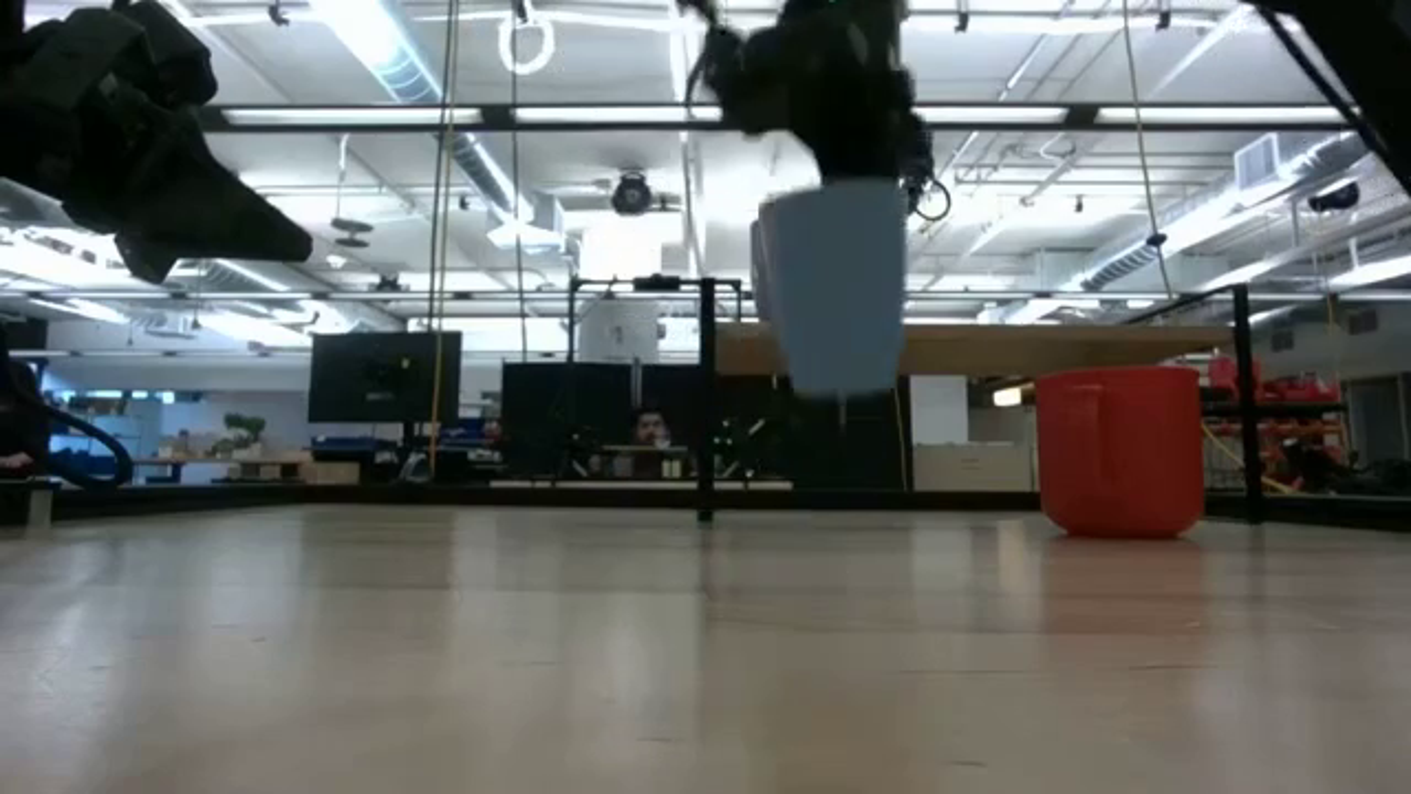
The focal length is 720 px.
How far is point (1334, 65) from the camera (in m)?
0.409
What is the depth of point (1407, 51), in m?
0.375
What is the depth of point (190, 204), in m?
0.355
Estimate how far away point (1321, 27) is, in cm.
40.6
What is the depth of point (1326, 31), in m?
0.405
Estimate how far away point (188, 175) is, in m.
0.361
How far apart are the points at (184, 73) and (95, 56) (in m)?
0.110
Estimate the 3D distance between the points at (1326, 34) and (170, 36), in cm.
62.5
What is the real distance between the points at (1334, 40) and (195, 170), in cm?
61.8
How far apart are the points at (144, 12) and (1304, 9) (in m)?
0.626
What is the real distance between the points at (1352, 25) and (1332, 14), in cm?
1.2
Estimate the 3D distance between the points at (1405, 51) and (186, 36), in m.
0.633
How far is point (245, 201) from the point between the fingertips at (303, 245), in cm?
3.4
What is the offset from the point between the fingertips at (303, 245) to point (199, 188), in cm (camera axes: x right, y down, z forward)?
-3.3, -2.2, -3.4
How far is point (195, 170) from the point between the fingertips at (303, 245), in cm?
5.8
